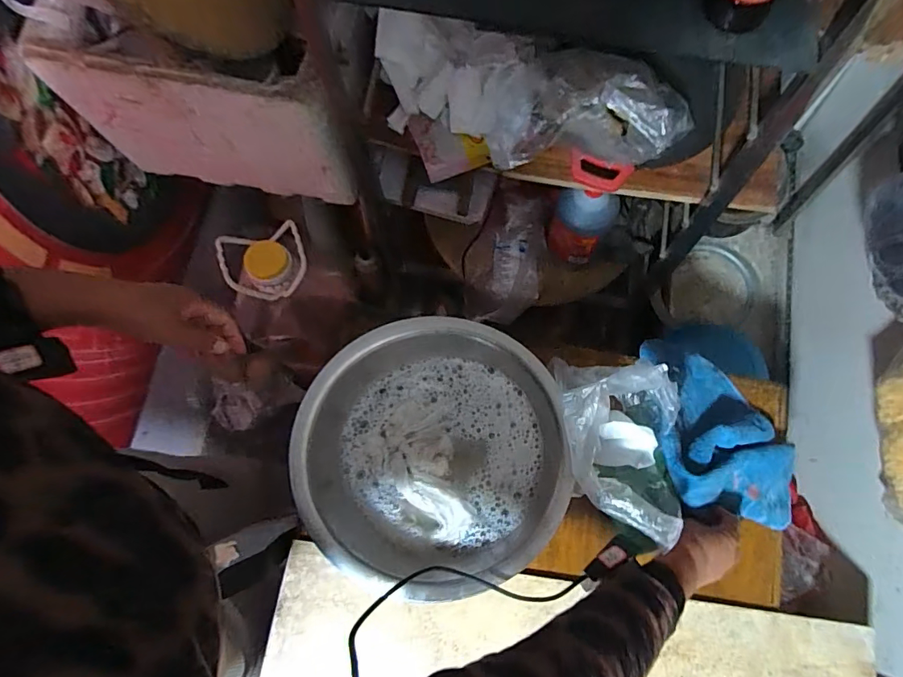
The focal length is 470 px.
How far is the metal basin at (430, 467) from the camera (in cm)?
58.5
